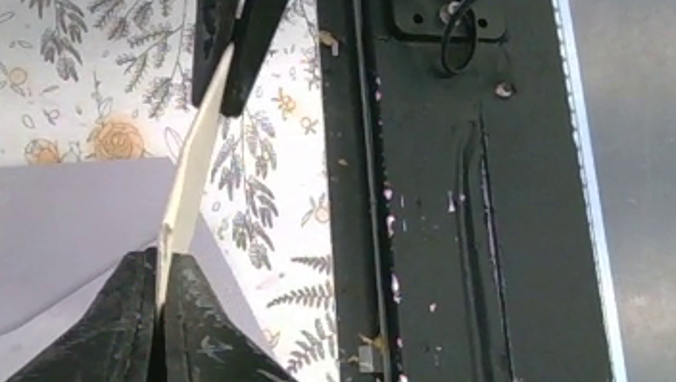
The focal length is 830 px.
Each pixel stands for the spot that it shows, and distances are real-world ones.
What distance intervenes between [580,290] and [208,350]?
1.376ft

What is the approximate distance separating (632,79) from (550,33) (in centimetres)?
5.8

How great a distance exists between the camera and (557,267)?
487 mm

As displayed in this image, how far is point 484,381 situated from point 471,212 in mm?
91

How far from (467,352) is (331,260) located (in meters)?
0.09

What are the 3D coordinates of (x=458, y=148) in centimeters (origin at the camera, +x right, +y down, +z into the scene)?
(6.4, -2.4, 48.6)

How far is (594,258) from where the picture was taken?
1.628 feet

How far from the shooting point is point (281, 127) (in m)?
0.46

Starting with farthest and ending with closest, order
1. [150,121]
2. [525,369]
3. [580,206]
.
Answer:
1. [580,206]
2. [525,369]
3. [150,121]

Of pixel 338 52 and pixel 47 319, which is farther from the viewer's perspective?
pixel 338 52

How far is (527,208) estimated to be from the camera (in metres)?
0.49

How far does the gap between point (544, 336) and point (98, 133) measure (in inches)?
10.30

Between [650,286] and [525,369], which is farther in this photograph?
[650,286]

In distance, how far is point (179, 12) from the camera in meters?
0.45

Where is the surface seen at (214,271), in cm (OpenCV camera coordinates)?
(-6.5, 4.1, 42.3)

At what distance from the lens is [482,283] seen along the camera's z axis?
0.47m

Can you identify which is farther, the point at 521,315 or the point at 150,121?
the point at 521,315

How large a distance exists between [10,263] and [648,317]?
347mm

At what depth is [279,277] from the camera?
43.5cm

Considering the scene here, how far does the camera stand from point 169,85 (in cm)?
44.0

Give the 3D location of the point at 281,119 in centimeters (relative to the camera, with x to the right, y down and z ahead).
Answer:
(-3.2, -3.9, 45.7)

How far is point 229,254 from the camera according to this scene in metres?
0.43

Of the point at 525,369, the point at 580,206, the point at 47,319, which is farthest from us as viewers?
the point at 580,206
